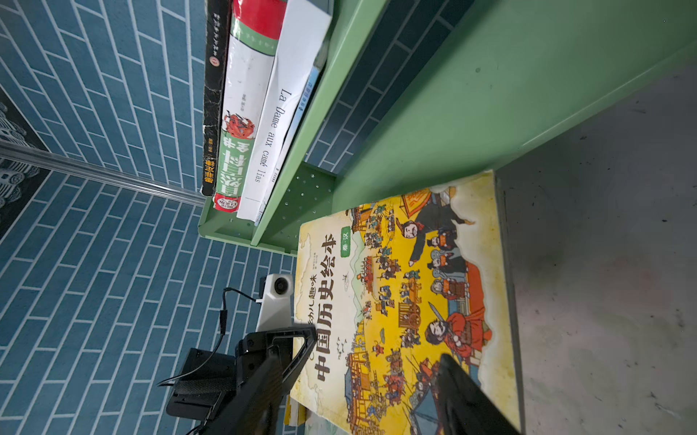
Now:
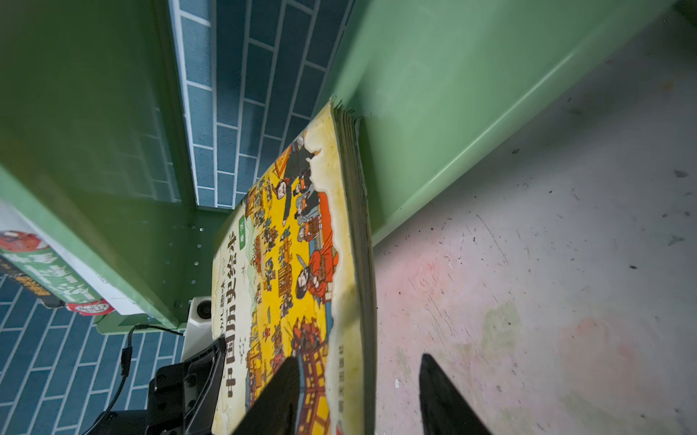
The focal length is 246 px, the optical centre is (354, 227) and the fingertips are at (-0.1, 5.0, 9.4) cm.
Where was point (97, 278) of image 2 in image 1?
[254, 176]
